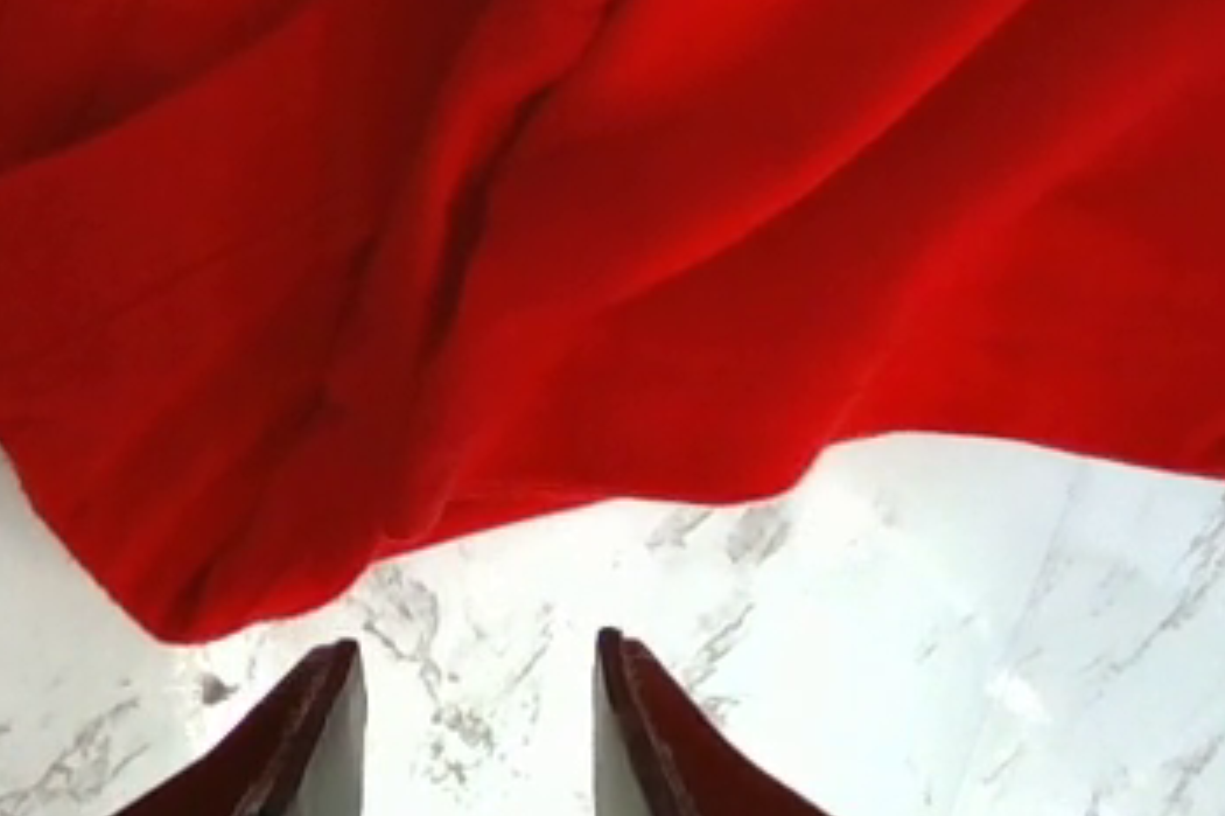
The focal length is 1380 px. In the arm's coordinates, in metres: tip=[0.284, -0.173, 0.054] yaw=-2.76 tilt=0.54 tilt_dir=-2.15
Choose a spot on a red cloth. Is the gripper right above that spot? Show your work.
Red cloth: pixel (400, 99)
Where the gripper would land: (387, 561)
Error right in the image: about 0.010 m
Error up in the image: about 0.051 m
Image right, in the arm's axes = (cos(yaw), sin(yaw)) = (cos(-2.76), sin(-2.76)) = (-0.928, -0.372)
Image up, in the arm's axes = (-sin(yaw), cos(yaw)) = (0.372, -0.928)
Move = error right * image right + error up * image up = 0.010 * (-0.928, -0.372) + 0.051 * (0.372, -0.928) = (0.010, -0.051) m
Goal = tip + move = (0.284, -0.173) + (0.010, -0.051) = (0.294, -0.224) m
Length of the move = sqrt(0.010^2 + (-0.051)^2) = 0.052 m
Lined up (within 0.02 m)? 0.052 >= 0.02, so no
